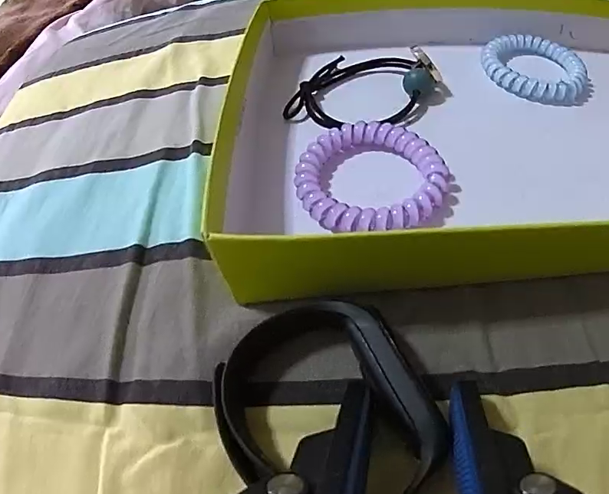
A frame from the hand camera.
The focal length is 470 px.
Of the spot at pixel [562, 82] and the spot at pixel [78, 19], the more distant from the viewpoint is the spot at pixel [78, 19].
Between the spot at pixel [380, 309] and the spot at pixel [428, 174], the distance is 53 mm.
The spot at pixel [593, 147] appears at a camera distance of 167 mm.
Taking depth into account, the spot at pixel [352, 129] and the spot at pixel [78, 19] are 459 mm apart.
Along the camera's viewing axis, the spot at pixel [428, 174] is 162 mm out.
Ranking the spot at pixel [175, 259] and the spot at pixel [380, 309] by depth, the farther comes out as the spot at pixel [175, 259].
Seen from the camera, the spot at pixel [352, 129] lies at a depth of 177 mm.
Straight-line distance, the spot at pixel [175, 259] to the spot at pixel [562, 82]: 179 mm.
